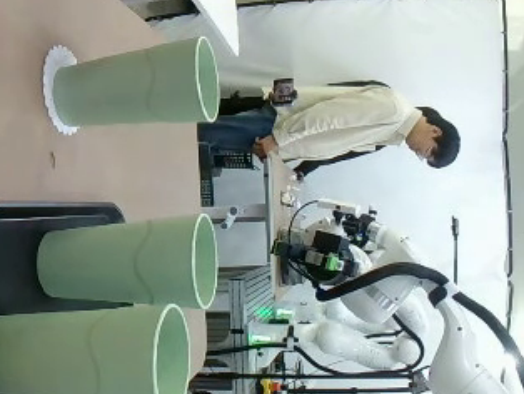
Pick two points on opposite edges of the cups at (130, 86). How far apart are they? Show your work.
Actual size ≈ 7.3 cm
Edges: (129, 53), (133, 123)
Size in pixels = √((133 - 129)² + (123 - 53)²) = 70 px
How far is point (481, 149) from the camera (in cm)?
317.6
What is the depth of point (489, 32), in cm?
303.8
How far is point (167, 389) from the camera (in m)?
0.474
